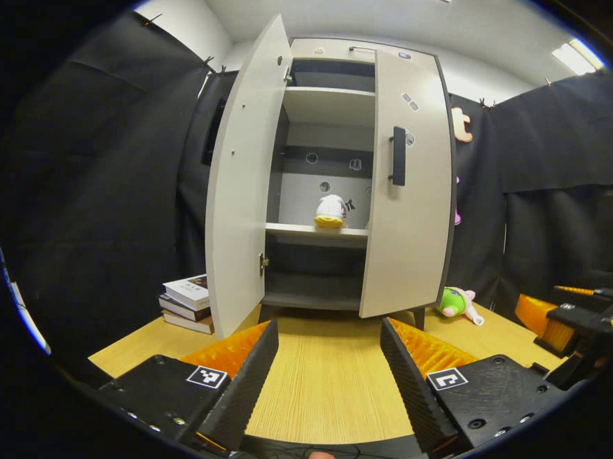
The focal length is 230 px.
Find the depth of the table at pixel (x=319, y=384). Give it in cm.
33.2cm
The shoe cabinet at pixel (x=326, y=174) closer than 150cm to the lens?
Yes
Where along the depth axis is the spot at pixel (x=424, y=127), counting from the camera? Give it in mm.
457mm
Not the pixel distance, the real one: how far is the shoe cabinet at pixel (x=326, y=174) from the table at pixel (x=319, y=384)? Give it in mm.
695mm
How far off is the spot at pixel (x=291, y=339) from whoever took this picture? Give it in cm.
50.5cm
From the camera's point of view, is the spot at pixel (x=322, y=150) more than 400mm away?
Yes
